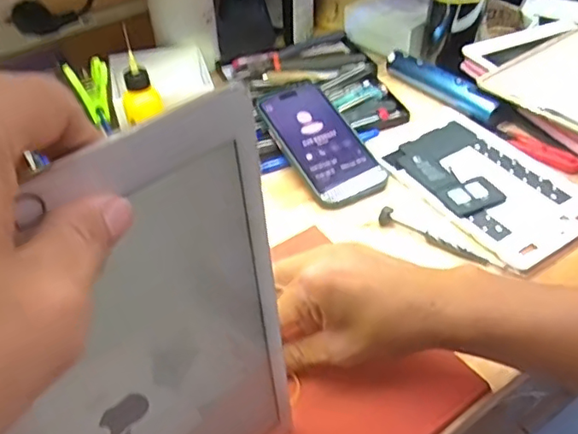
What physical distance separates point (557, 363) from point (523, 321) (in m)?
0.036

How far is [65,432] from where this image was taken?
19.80 inches

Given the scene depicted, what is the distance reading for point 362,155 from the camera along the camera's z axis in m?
0.540

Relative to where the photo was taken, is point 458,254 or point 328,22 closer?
point 458,254

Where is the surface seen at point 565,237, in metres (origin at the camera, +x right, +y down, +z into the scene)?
(0.230, 0.017, 0.470)

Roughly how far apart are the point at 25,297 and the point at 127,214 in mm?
67

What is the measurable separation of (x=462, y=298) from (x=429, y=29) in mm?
428

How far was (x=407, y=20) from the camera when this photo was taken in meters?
0.672

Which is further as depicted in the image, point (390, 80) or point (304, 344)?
point (390, 80)

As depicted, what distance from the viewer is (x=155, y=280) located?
0.523 meters

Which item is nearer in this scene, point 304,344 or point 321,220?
point 304,344

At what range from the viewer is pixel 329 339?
1.143 ft

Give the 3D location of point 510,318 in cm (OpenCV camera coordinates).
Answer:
(12.7, 5.8, 32.5)

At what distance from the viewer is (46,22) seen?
1.930 feet

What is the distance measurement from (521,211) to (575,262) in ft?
0.212

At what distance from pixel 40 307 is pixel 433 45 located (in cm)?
63.7

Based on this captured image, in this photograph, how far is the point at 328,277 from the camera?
1.103 ft

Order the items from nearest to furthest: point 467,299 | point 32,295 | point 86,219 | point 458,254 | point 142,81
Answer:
point 32,295 → point 86,219 → point 467,299 → point 458,254 → point 142,81

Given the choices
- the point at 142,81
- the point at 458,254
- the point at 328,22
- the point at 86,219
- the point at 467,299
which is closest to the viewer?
the point at 86,219

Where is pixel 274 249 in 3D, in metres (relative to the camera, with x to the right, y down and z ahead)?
(-0.012, 0.028, 0.489)

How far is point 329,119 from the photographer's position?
1.847 ft

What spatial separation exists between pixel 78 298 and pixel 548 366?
292 millimetres

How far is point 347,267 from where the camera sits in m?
0.339
